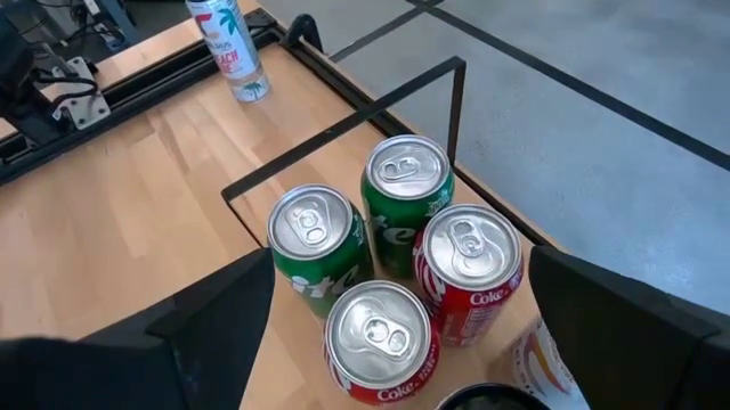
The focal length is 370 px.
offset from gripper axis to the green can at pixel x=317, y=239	Left by 3.9 centimeters and down by 4.2 centimeters.
